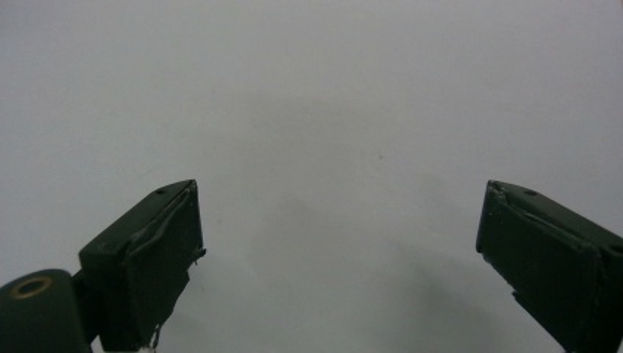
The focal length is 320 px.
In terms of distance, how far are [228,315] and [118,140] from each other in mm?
97

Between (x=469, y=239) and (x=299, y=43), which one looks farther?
(x=299, y=43)

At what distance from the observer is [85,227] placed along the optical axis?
0.130 meters

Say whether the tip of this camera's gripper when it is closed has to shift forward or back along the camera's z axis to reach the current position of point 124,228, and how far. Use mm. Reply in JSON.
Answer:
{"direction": "back", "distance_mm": 46}

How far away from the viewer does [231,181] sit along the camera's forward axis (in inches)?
5.52

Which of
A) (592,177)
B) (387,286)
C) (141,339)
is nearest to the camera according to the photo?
(141,339)

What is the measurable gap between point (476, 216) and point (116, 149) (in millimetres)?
163

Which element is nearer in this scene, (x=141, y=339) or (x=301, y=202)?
(x=141, y=339)

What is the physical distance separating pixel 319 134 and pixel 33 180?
13.1 centimetres

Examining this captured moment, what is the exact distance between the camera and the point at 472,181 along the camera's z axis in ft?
0.462

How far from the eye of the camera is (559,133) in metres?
0.152

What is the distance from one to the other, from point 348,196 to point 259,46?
10.0 centimetres

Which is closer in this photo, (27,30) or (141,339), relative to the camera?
(141,339)

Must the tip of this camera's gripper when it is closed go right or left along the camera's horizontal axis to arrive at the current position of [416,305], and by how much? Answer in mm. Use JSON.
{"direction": "right", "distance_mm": 30}

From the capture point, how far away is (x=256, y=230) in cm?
13.1

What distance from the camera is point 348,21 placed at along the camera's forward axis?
185 millimetres

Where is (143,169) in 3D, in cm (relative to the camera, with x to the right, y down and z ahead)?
(-7.5, -0.3, 14.2)

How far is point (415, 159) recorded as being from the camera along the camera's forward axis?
0.145m

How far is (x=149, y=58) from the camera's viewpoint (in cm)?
17.3

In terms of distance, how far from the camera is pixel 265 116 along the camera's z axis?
0.509 feet

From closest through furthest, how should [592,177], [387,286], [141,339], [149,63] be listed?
1. [141,339]
2. [387,286]
3. [592,177]
4. [149,63]

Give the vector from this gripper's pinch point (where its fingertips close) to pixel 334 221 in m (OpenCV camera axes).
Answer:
(0.001, 0.012, 0.020)

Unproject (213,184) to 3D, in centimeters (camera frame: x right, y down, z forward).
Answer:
(-4.2, 0.4, 13.9)

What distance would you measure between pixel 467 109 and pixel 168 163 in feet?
0.477

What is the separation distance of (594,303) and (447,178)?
85 millimetres

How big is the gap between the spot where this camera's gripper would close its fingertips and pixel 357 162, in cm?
3.7

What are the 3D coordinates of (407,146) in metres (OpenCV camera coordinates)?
(0.045, -0.014, 0.148)
